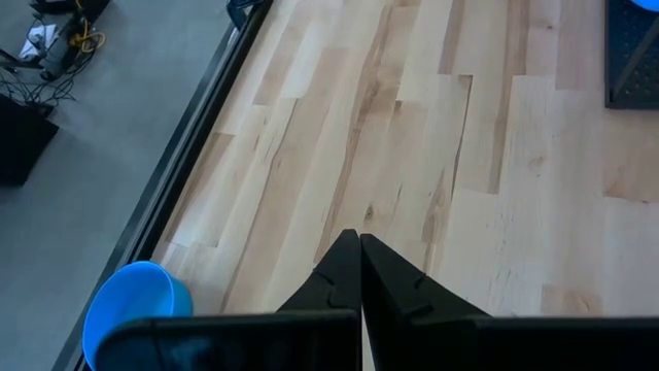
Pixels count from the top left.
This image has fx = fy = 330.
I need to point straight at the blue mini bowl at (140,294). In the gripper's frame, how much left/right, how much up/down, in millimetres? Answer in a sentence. The in-plane displacement from the gripper axis to the blue mini bowl at (140,294) amounts to 246 millimetres to the left and 204 millimetres down.
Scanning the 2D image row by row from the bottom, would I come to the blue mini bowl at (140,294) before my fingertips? Yes.
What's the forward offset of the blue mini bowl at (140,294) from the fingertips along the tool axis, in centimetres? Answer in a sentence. Along the tool axis, the blue mini bowl at (140,294) sits beyond the tool tip by 23.9 centimetres.
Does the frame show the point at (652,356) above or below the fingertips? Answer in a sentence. The point at (652,356) appears below the fingertips in the frame.
